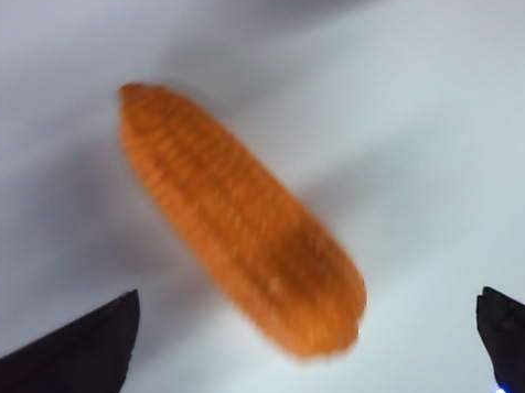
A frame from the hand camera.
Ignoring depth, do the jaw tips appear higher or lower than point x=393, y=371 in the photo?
higher
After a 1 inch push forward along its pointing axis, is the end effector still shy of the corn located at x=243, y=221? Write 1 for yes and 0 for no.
1
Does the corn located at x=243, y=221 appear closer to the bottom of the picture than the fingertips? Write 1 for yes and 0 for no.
0
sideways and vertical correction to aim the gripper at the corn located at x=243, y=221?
1.0 inches left and 0.1 inches up
